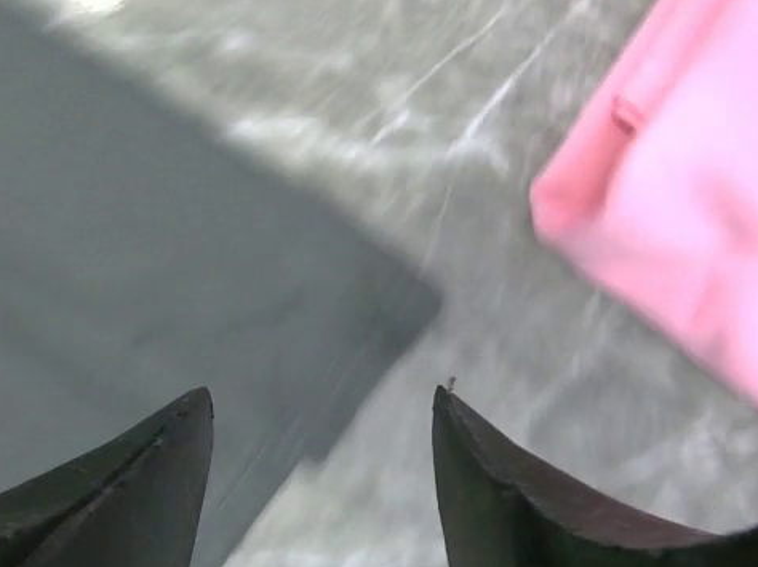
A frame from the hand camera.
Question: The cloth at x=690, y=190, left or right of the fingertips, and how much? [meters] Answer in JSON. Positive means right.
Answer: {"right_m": 0.122}

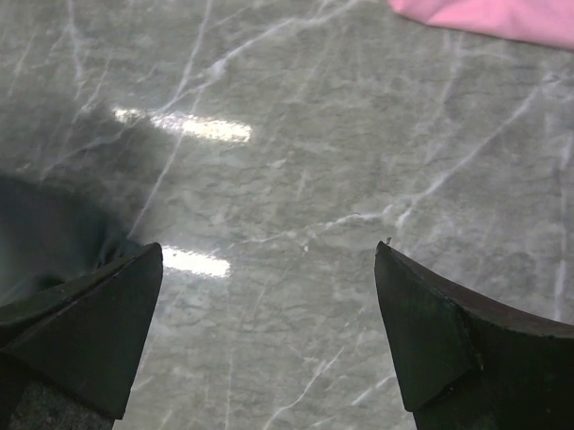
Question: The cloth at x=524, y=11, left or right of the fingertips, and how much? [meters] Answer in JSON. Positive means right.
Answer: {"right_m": 0.194}

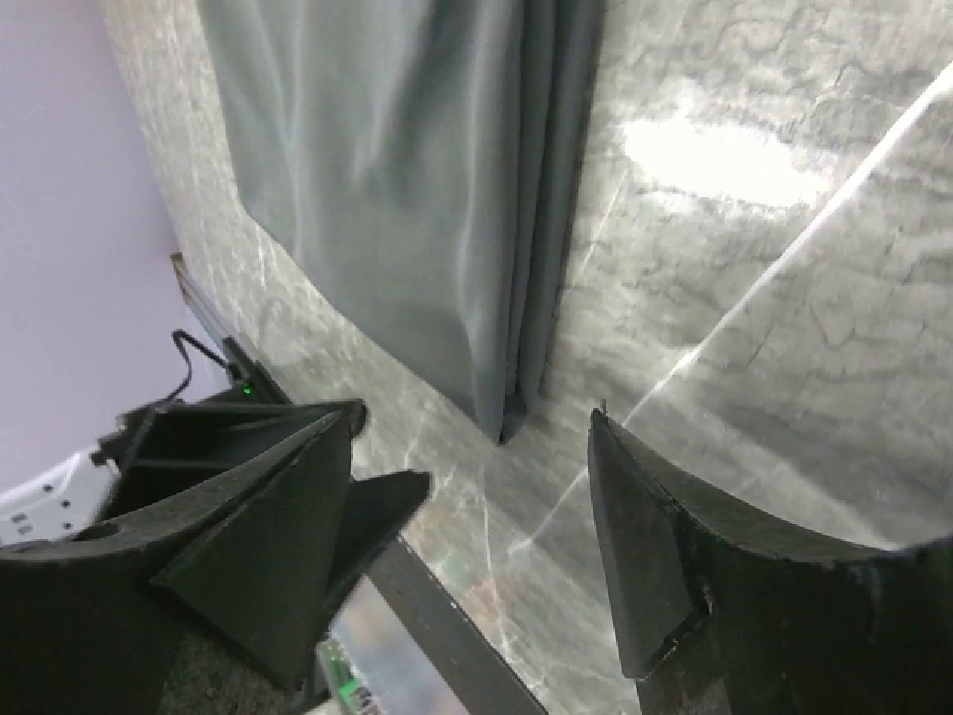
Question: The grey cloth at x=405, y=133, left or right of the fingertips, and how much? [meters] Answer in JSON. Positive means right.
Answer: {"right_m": -0.020}

